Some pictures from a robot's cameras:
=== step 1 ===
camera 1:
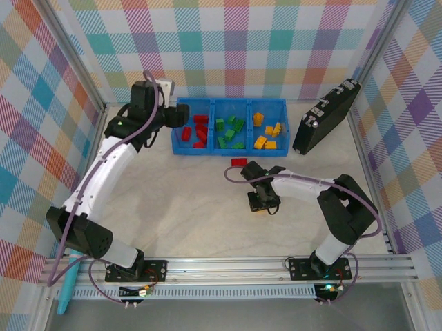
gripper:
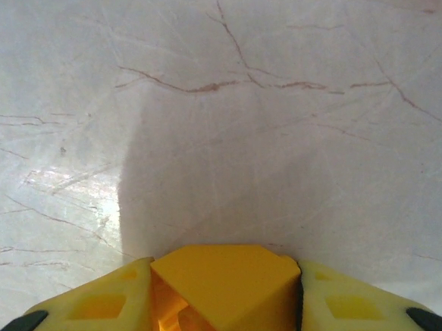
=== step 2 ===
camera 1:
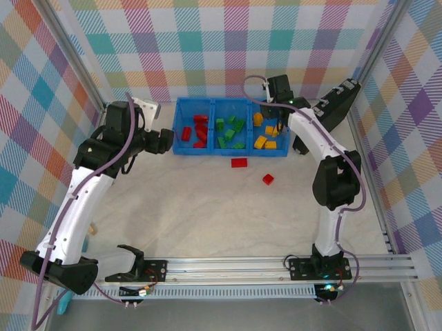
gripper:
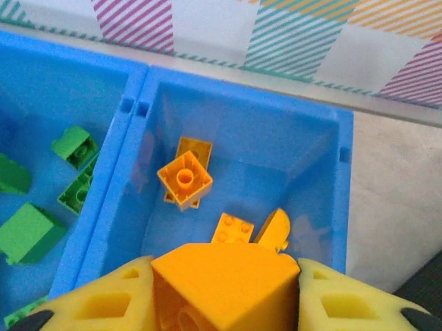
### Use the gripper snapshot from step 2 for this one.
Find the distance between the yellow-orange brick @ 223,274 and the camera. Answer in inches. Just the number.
3.0

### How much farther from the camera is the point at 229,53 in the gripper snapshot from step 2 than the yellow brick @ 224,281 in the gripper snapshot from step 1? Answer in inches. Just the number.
10.9

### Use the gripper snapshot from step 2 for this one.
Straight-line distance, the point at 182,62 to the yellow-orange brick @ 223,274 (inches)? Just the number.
13.3

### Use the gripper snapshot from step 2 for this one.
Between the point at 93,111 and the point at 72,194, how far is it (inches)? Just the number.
3.1

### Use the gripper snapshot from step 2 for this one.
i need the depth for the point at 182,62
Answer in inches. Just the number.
14.6

